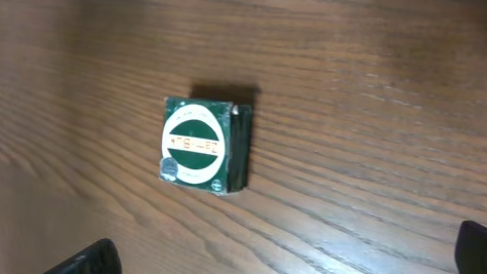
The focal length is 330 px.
Distance between end-effector fingertips and the green box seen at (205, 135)?
Answer:
0.145 metres in a straight line.
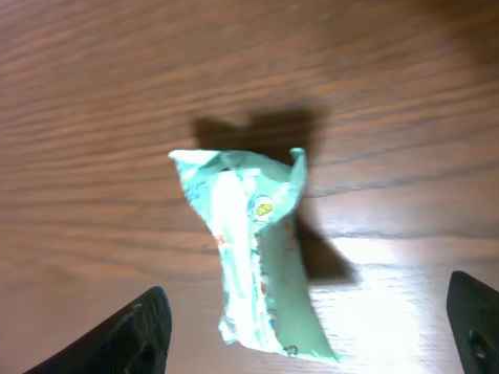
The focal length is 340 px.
Distance between end-effector fingertips and the mint-green packet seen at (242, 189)?
Answer:
0.070 metres in a straight line.
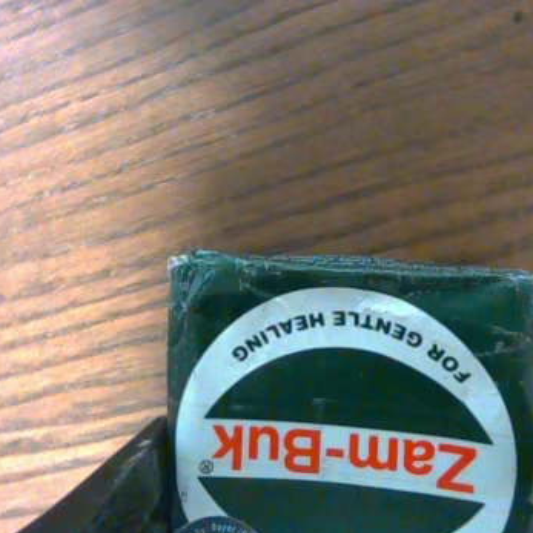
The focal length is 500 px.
Distance between end-effector fingertips and the dark green Zam-Buk box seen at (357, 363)?
Answer:
0.028 metres in a straight line.
